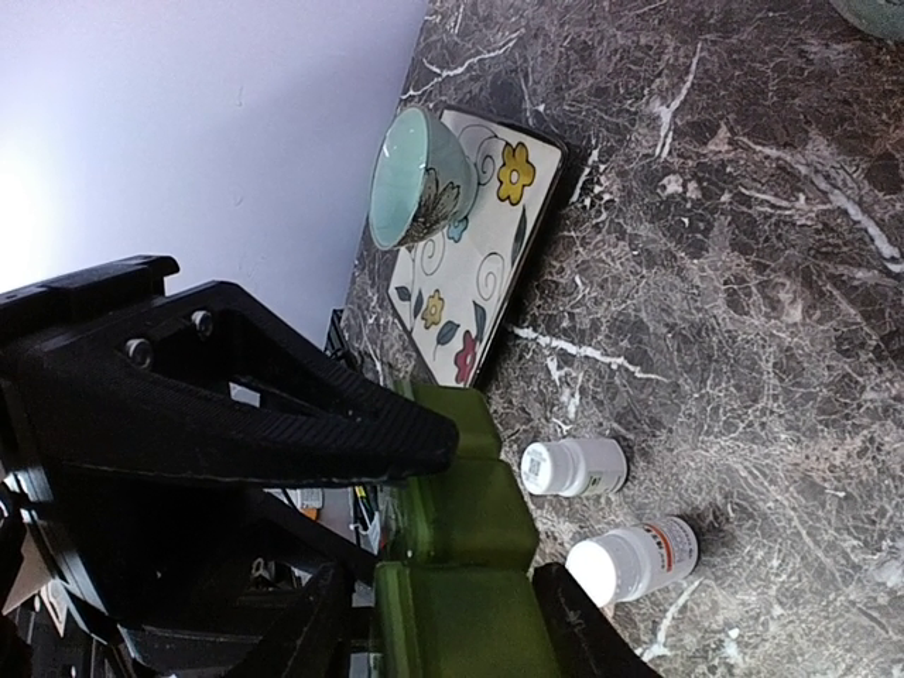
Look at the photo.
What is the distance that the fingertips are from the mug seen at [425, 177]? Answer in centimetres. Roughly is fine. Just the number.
28
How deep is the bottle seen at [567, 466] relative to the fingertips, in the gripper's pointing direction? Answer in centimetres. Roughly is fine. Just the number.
11
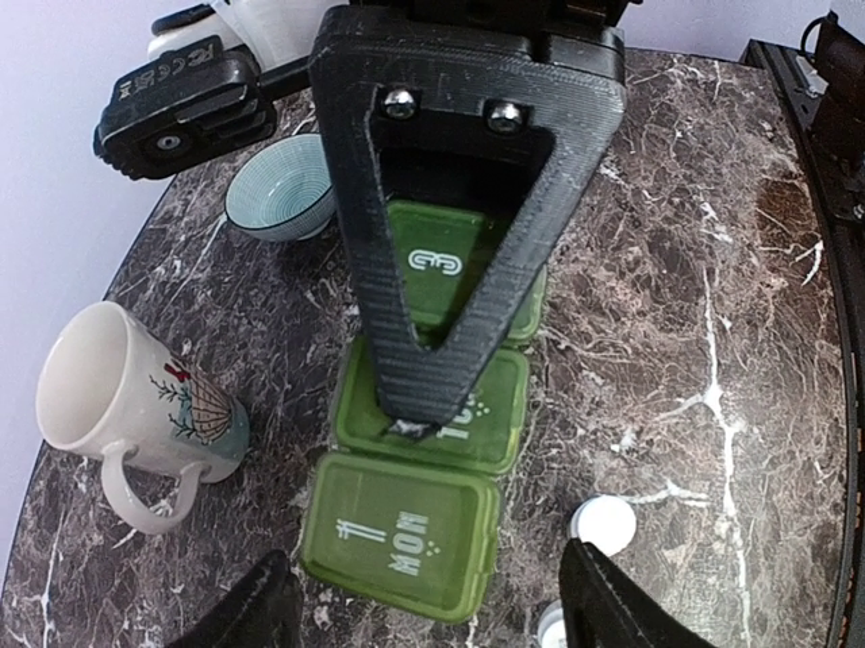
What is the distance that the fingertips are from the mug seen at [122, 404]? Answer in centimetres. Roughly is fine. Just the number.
19
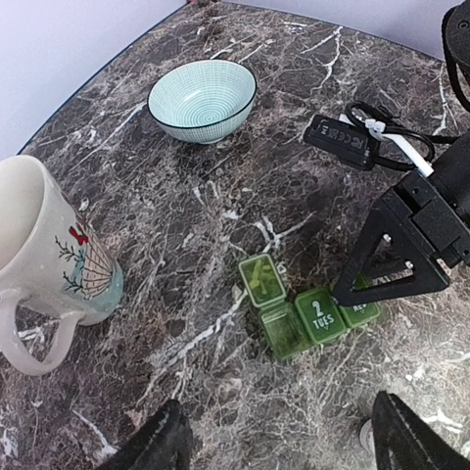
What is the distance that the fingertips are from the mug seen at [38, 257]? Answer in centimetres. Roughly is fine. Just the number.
16
